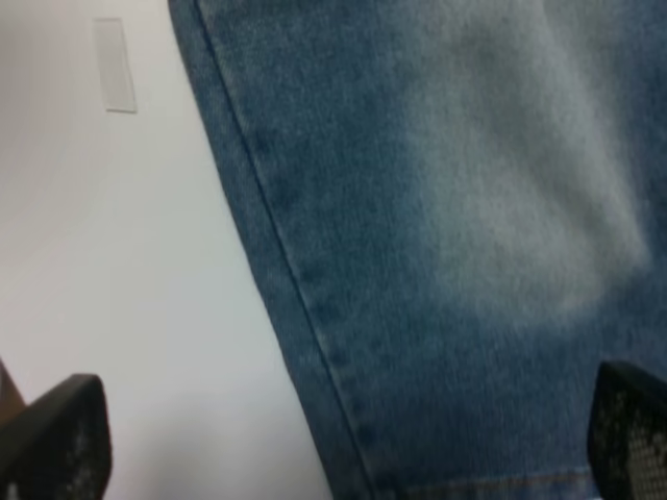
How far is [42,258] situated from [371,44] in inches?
5.43

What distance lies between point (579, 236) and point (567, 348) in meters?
0.046

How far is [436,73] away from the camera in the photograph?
226 mm

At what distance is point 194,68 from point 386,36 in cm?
6.6

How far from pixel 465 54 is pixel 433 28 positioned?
0.049ft

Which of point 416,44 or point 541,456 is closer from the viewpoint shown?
point 416,44

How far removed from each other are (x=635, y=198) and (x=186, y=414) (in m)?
0.192

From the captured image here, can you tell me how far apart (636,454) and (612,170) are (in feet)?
0.542

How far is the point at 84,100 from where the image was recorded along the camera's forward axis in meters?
0.215

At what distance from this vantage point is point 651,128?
0.236 m

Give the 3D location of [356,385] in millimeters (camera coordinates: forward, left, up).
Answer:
(250, -8, -53)

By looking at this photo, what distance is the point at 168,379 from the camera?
24.4 centimetres

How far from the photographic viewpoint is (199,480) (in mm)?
257

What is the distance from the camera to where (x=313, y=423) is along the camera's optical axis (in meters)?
0.253

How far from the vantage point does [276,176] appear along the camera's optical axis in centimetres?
22.5

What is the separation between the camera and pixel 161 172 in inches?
8.81

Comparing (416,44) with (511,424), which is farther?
(511,424)

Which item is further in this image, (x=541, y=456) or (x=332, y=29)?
(x=541, y=456)

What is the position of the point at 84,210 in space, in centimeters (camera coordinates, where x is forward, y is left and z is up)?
(22.4, 8.8, 1.4)

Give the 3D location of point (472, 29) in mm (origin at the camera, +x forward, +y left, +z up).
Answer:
(223, -48, 77)

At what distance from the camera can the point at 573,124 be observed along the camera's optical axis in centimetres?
23.6
